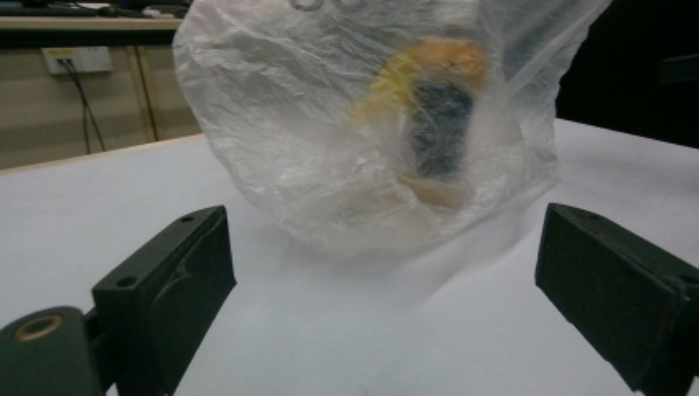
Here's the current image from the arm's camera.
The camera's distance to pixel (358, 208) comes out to 0.223 m.
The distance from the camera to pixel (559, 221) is 0.086 m.
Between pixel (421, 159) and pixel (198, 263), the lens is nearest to pixel (198, 263).
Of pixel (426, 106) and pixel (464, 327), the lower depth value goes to pixel (464, 327).
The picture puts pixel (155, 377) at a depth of 0.063 m.
